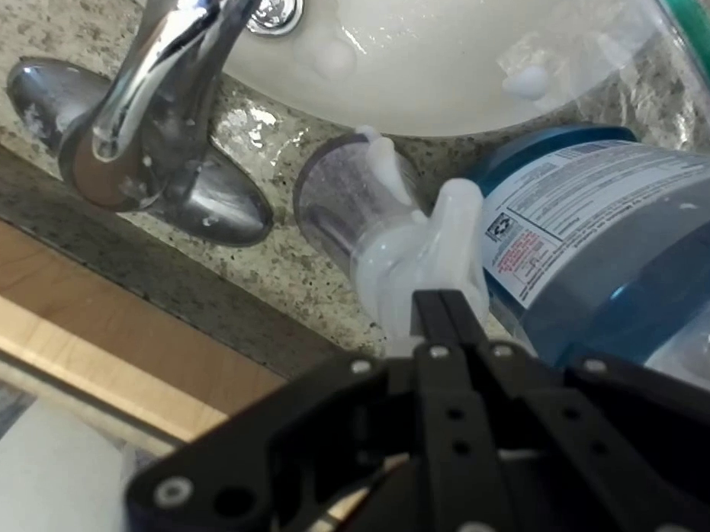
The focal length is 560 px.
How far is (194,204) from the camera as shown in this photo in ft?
1.041

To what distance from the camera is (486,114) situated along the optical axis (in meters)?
0.344

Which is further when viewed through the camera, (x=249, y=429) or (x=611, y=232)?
(x=611, y=232)

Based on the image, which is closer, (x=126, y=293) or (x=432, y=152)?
(x=126, y=293)

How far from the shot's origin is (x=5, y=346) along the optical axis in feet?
0.638

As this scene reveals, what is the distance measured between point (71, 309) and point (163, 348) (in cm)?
4.0

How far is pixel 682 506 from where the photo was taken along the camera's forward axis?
7.6 cm

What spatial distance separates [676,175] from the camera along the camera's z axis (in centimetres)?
20.9

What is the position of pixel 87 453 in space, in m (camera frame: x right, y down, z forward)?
(-0.187, 0.131, 0.385)

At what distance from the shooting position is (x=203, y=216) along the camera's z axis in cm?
32.2

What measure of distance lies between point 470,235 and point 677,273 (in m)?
0.059

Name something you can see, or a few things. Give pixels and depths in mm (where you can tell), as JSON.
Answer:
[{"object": "small bottle", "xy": [345, 191]}, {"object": "mouthwash bottle", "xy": [635, 226], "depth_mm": 190}, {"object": "tap", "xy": [162, 119], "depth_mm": 234}]

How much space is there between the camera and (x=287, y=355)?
312 millimetres

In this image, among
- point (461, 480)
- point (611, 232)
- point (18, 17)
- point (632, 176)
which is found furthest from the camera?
point (18, 17)

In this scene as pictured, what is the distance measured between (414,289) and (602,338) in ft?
0.198

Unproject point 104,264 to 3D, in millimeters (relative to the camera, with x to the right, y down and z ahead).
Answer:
(-122, -1, 267)

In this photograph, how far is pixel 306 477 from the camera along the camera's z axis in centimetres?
10.8

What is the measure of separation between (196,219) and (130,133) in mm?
110
